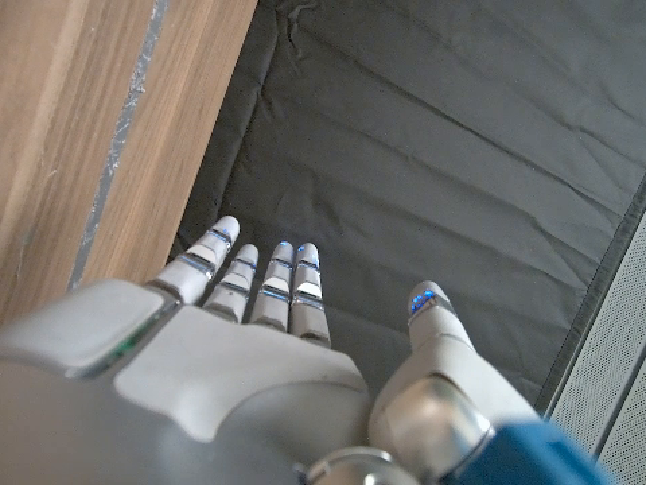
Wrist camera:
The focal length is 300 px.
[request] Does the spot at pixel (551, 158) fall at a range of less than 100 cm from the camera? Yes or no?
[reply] Yes.
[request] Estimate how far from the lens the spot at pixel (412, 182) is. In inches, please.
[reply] 21.8 in.
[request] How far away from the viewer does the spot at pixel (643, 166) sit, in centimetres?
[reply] 62.5 cm.
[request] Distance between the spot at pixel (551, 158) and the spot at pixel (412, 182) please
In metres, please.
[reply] 0.279 m.
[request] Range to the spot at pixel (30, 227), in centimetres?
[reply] 18.5 cm.
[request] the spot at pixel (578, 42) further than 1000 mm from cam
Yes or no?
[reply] No.
